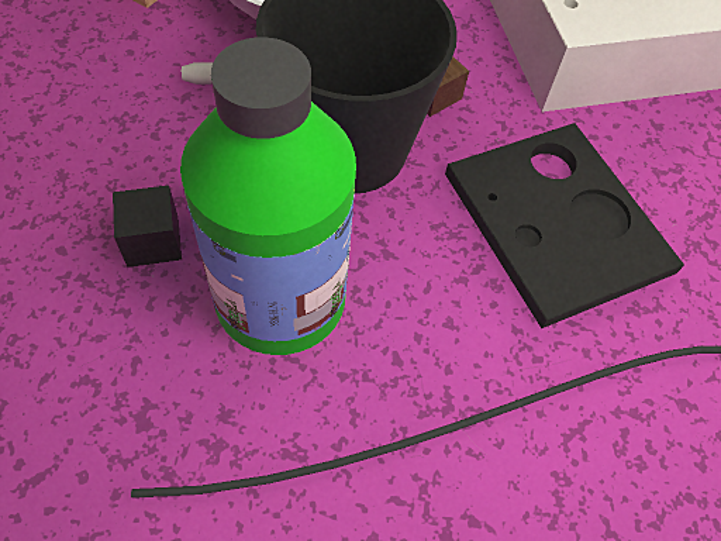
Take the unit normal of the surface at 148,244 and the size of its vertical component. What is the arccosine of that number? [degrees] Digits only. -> 90
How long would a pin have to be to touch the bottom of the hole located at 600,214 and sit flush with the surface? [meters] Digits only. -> 0.004
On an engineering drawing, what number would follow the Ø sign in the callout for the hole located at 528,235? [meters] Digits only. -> 0.013
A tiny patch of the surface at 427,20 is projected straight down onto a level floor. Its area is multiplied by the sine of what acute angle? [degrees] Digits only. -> 10
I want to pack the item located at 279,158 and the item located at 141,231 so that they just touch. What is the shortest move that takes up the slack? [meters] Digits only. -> 0.020
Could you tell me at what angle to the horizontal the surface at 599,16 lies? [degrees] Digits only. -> 0
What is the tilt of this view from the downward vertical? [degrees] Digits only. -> 31
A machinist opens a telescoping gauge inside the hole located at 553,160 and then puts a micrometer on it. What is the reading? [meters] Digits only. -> 0.024
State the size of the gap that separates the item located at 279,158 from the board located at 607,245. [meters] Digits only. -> 0.076
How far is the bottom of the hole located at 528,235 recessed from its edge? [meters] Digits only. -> 0.003
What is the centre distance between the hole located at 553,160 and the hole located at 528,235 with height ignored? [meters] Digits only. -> 0.052
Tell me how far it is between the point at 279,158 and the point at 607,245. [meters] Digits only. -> 0.194
